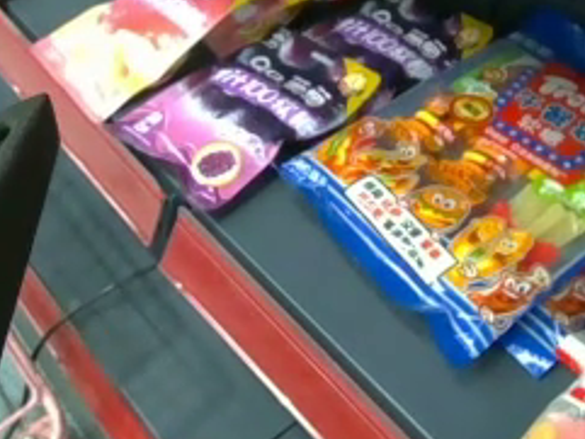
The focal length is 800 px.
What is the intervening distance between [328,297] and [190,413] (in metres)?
0.472

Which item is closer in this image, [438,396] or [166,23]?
[438,396]

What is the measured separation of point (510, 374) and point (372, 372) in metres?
0.070

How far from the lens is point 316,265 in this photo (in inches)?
18.11

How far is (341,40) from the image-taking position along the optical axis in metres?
0.575

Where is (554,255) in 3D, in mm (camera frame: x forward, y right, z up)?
(416, 136, -18)

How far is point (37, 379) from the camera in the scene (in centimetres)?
84.8

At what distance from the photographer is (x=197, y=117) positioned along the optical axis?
20.35 inches

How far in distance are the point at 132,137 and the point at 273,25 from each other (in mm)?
150

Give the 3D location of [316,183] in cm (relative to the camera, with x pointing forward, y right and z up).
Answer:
(46.1, 1.5, 2.1)

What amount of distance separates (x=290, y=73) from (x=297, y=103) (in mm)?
37

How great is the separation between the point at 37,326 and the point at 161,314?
0.142m

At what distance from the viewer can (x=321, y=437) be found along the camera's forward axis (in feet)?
1.423

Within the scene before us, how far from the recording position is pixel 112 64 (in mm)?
571

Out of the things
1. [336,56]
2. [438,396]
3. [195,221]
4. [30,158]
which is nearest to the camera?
[30,158]

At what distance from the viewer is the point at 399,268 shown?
0.421m

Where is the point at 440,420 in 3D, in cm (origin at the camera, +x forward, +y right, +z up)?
(40.4, 7.4, -9.9)

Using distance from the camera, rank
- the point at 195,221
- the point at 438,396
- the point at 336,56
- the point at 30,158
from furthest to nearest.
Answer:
the point at 336,56, the point at 195,221, the point at 438,396, the point at 30,158

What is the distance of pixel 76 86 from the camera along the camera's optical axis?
575 millimetres

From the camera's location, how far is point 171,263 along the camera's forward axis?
1.641 feet

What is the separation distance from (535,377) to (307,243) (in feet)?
0.471

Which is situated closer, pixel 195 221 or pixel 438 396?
pixel 438 396
